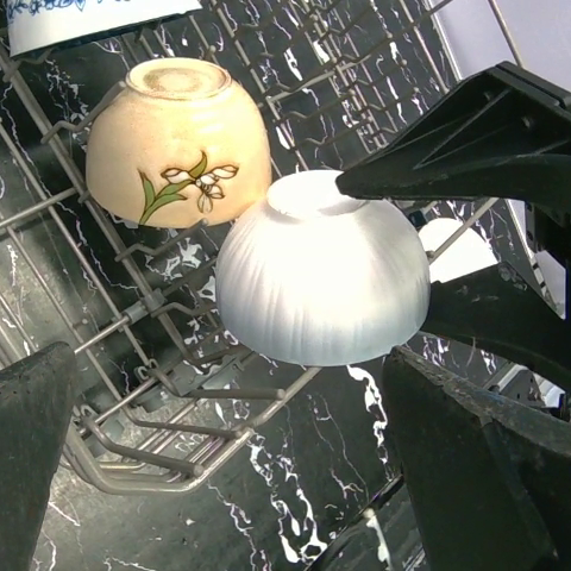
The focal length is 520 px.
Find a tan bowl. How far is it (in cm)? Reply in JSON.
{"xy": [180, 171], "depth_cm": 27.2}
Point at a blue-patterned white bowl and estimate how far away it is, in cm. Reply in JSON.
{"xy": [61, 24], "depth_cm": 25.9}
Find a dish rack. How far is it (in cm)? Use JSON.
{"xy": [327, 46], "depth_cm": 54.9}
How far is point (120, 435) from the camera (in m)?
0.355
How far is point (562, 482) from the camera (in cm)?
6.7
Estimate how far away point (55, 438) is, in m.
0.131
